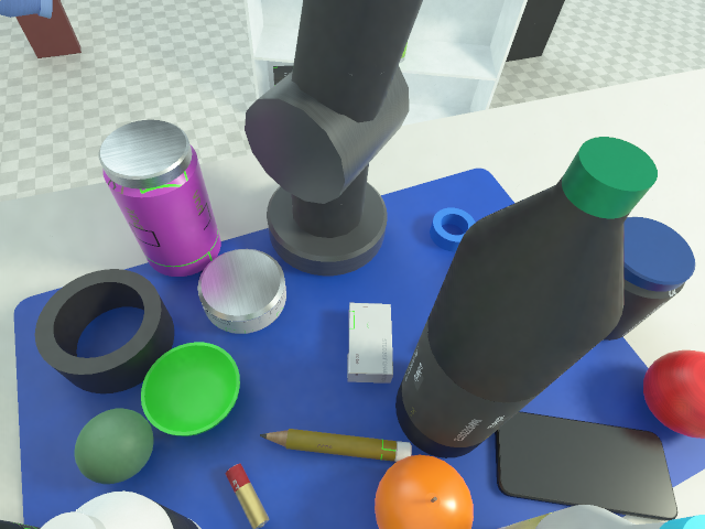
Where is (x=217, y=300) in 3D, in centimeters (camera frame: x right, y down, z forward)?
(-13.0, 3.4, 44.8)

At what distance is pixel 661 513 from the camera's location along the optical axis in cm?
39.1

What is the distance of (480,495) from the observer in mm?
398

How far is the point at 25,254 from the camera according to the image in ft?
1.67

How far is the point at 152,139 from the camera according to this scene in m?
0.40

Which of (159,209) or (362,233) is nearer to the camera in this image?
(159,209)

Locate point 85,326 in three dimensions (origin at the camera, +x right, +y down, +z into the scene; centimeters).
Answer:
(-26.4, 6.1, 46.1)

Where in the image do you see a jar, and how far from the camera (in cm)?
(162,195), 39.6 cm

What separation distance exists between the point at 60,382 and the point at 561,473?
45.6 centimetres

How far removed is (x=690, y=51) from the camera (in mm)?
2085

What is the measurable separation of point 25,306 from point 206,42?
5.671 feet

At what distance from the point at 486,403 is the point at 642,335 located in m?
0.31

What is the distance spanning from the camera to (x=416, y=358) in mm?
342

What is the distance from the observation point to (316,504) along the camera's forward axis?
38.7cm

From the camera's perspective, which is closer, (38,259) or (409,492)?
(409,492)

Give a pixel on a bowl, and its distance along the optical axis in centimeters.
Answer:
[191, 389], 43.0 centimeters

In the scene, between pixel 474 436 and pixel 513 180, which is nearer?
pixel 474 436

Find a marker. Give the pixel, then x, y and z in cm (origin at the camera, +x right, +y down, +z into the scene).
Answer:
(340, 444), at (-1.0, 15.4, 39.9)

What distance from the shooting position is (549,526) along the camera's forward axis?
26.6 centimetres

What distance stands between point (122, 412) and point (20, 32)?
2137mm
